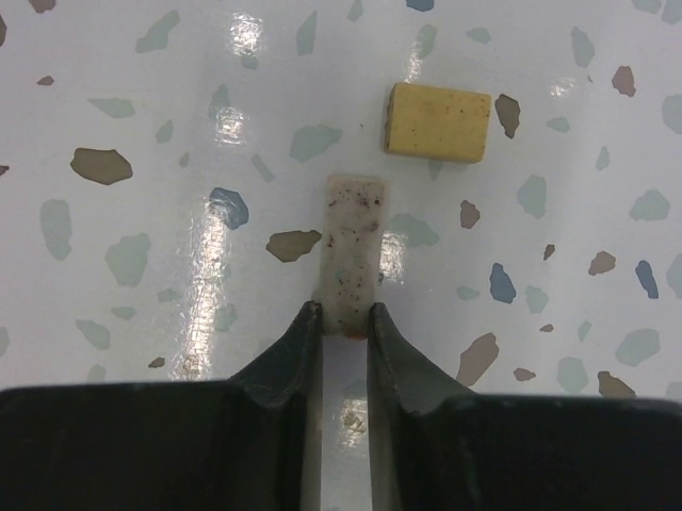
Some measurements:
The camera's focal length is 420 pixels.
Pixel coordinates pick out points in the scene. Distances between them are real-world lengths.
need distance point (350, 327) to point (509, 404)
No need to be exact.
12 cm
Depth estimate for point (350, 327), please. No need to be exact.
15 cm
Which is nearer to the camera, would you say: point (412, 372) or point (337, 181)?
point (412, 372)
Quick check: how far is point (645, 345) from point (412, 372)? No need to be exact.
13 cm
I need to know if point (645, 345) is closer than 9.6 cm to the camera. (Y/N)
N
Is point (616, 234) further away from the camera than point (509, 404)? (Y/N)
Y
